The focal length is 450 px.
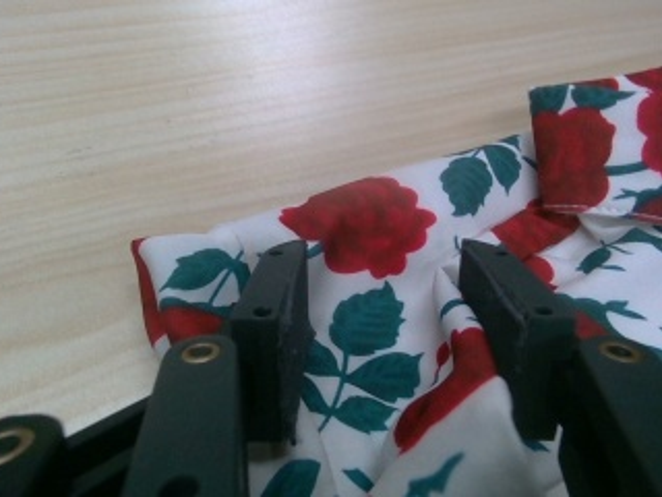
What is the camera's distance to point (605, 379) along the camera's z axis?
60 millimetres

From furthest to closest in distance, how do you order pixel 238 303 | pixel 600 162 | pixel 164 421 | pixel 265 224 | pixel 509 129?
pixel 509 129
pixel 600 162
pixel 265 224
pixel 238 303
pixel 164 421

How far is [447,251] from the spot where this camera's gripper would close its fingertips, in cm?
2.0

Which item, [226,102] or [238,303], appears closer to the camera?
[238,303]

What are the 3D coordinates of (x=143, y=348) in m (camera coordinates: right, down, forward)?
(-0.042, 0.022, 0.101)

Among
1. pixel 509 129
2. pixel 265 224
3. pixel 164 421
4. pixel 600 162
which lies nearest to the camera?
pixel 164 421

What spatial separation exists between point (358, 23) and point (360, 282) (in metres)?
0.134

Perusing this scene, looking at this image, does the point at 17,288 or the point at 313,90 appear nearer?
the point at 17,288

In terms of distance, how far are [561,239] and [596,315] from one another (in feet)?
0.124

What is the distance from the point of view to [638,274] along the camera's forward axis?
10.9cm

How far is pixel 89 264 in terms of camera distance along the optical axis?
11.9 cm

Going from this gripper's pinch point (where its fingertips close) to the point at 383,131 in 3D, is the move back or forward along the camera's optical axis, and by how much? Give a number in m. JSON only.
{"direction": "forward", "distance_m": 0.043}

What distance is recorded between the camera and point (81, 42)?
0.551 feet

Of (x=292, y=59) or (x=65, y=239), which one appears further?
(x=292, y=59)

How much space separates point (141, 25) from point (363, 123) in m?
0.097

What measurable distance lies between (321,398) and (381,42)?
0.151 meters

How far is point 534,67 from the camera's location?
7.27 inches

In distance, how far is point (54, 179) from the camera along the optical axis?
13.3 centimetres

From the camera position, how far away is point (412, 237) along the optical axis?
11.3 cm

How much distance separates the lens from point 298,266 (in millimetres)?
90

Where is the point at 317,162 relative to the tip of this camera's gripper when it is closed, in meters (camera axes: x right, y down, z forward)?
(-0.017, -0.035, 0.032)

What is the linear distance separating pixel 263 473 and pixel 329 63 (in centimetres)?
14.7

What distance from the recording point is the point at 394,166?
0.148 m

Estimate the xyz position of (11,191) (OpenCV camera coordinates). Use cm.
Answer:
(-9.1, -1.6, 12.9)

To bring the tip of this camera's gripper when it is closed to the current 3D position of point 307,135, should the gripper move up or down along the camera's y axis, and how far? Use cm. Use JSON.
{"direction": "up", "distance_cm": 4.6}

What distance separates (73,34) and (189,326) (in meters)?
0.143

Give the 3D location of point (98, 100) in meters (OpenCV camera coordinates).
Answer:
(-0.078, -0.050, 0.152)
